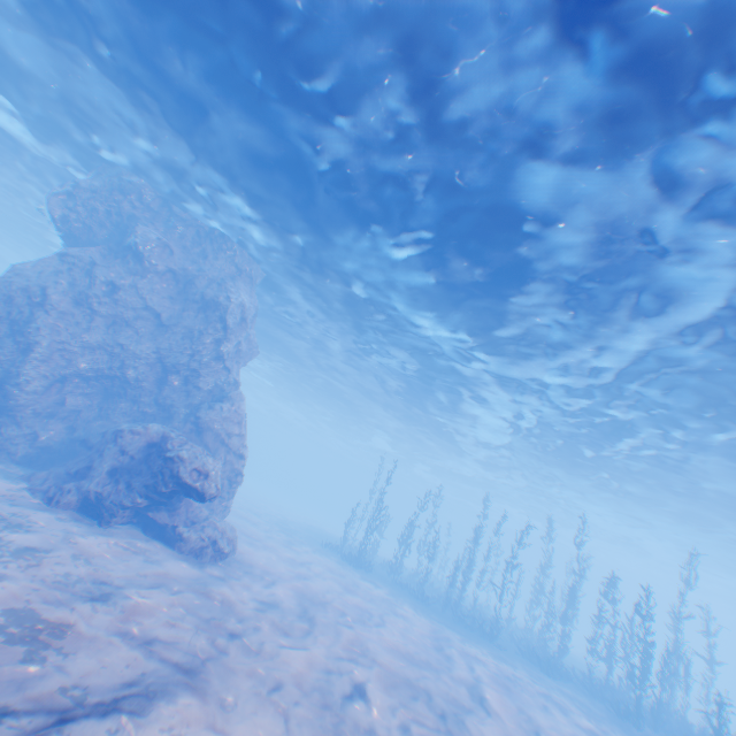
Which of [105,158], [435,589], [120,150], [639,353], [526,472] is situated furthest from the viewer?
[526,472]

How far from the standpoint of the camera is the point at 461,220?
11.9 meters

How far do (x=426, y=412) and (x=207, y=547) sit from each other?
22090 mm

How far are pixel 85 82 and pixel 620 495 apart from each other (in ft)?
134

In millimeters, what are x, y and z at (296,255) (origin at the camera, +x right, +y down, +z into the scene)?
(-3497, -5456, 17906)

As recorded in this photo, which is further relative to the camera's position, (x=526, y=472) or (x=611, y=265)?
(x=526, y=472)

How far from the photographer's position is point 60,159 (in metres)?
18.9

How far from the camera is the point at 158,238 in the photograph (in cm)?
1641

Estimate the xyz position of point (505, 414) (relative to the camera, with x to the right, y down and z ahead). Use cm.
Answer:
(930, 315, 2489)

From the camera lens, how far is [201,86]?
37.5 ft

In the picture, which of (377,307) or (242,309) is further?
(377,307)

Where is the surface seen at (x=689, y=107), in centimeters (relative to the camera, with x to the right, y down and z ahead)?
(630, -511, 721)

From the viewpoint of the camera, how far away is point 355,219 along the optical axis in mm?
13883

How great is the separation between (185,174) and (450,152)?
11.8m

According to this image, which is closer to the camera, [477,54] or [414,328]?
[477,54]

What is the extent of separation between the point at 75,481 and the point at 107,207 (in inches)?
496

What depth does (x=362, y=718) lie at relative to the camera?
7.08m

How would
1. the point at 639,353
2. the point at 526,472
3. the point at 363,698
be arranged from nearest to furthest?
the point at 363,698, the point at 639,353, the point at 526,472

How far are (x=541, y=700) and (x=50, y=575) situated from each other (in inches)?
638

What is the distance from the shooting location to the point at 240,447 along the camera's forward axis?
16.5 metres

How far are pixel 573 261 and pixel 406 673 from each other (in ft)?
42.9

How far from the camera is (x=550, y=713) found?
12.5m

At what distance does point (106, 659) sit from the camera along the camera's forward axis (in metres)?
5.52
